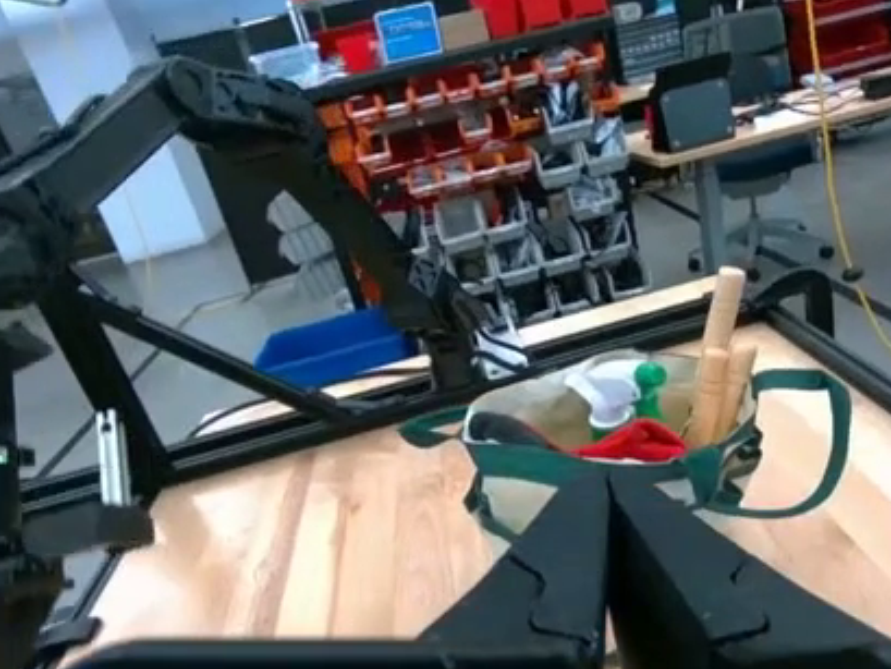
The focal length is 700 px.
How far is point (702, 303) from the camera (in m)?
0.868
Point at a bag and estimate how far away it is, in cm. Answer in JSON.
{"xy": [523, 471], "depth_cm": 40.4}
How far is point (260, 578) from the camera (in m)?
0.598
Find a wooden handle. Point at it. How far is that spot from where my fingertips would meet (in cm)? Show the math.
Where the fingertips would meet: pixel (599, 492), depth: about 10.9 cm
Wooden handle: pixel (728, 293), depth: about 42.6 cm
Forward = object depth - fingertip depth = 42.6 - 10.9 = 31.7 cm
Right of the fingertips: about 10.9 cm
Down from the fingertips: about -6.7 cm
Total distance = sqrt(forward^2 + right^2 + down^2) = sqrt(31.7^2 + 10.9^2 + (-6.7)^2) = 34.2 cm
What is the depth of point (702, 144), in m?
2.294
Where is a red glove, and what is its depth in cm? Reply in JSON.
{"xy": [641, 443], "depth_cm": 39.7}
